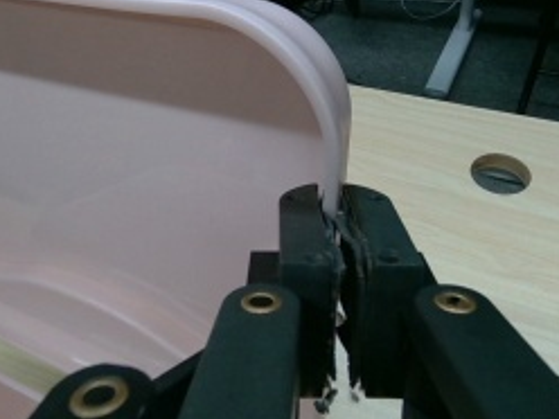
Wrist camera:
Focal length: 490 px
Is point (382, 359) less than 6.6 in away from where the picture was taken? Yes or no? yes
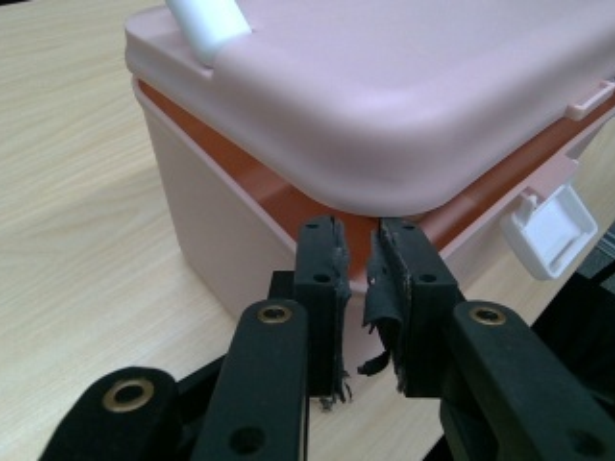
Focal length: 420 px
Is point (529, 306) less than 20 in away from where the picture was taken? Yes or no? yes
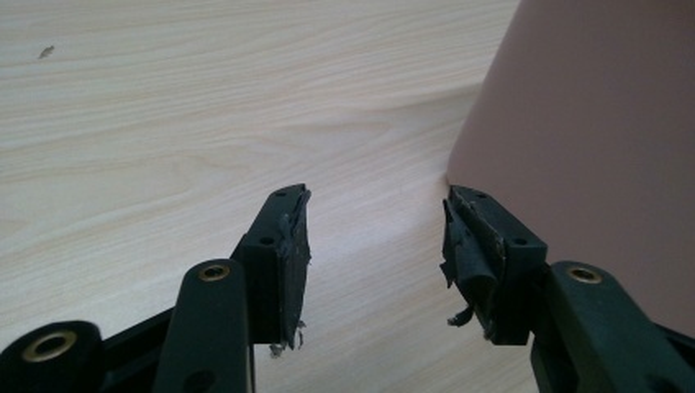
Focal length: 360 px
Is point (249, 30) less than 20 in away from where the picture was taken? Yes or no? yes
